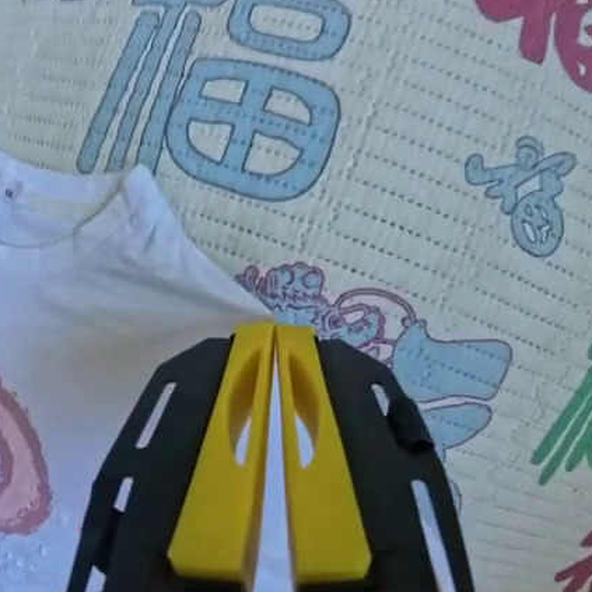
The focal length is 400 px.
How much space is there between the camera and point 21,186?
0.625 feet

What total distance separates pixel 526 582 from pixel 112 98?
0.37 m

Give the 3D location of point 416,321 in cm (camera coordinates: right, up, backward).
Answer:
(5.4, -1.1, -17.3)

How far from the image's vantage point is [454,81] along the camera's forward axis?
0.16m

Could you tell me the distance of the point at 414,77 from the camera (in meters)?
0.16

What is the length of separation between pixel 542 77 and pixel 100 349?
10.21 inches

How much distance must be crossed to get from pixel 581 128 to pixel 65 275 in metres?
0.27

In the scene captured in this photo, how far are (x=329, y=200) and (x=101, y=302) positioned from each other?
12.5cm

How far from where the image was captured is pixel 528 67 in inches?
5.95

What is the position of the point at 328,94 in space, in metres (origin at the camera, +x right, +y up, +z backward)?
(0.015, 0.090, -0.165)

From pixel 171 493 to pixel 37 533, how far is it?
0.953 ft

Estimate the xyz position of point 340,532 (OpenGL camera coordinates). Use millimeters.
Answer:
(8, -40, -61)

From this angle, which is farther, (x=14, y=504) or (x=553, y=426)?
(x=14, y=504)

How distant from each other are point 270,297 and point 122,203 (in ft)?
0.28

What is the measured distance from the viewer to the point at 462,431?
177 mm

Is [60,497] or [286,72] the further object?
[60,497]

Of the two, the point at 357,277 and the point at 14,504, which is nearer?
the point at 357,277

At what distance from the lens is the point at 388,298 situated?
0.17 meters

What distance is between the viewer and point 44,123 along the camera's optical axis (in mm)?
187

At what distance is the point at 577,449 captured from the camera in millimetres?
172

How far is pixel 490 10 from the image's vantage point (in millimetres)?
149
